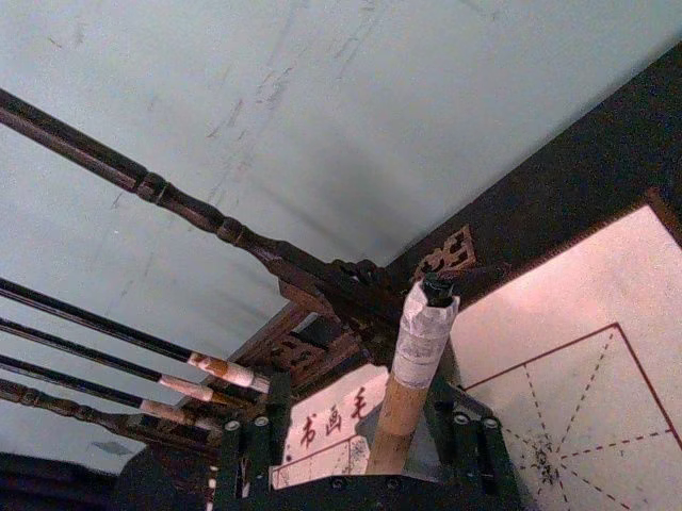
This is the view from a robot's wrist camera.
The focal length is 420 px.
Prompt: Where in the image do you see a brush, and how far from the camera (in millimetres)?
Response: (418,341), 119 mm

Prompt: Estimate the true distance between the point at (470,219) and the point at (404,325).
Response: 219 mm

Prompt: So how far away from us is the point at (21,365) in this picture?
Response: 273 mm

